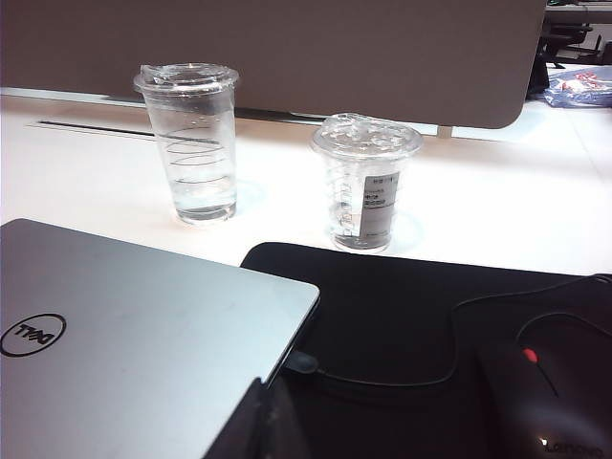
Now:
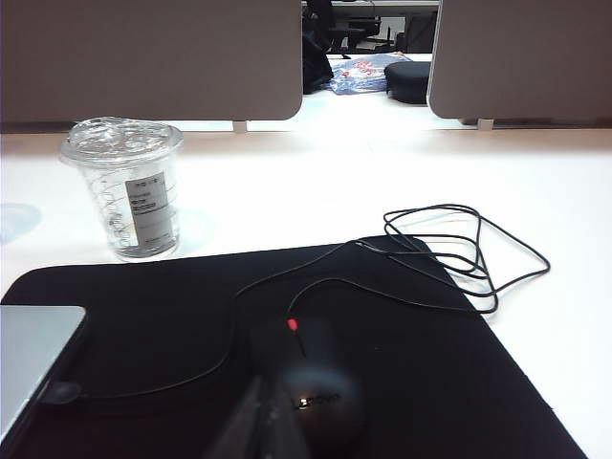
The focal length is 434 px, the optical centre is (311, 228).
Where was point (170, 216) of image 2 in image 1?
[392, 215]
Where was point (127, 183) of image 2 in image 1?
[367, 178]
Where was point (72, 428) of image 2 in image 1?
[308, 398]
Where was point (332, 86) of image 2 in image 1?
[546, 97]
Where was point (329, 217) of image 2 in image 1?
[553, 243]
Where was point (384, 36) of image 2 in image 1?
[592, 46]
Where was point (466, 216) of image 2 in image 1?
out of view
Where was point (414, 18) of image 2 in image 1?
out of view
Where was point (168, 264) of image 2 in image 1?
[387, 261]
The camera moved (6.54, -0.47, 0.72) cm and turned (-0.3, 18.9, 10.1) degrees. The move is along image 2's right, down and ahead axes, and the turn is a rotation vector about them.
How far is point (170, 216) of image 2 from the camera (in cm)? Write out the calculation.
Match in image 1: (392, 215)
Lens distortion: small
Without the rotation = (392, 215) rotated by (0.3, -18.9, -10.1) degrees = (244, 212)
Disparity in x = 244 - 170 = 74 px
Pixels from centre = 244 - 311 = -67 px
Depth = (focal length * move right - pixels from centre * move ahead) / disparity = (434 * 6.54 - (-67) * 0.72) / 74 = (2838.36 - (-48.24)) / 74 = 2886.6 / 74 = 39.0 cm
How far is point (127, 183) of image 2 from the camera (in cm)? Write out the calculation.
Match in image 1: (367, 178)
Lens distortion: small
Without the rotation = (367, 178) rotated by (0.3, -18.9, -10.1) degrees = (213, 179)
Disparity in x = 213 - 127 = 86 px
Pixels from centre = 213 - 311 = -98 px
Depth = (focal length * move right - pixels from centre * move ahead) / disparity = (434 * 6.54 - (-98) * 0.72) / 86 = (2838.36 - (-70.56)) / 86 = 2908.92 / 86 = 33.8 cm
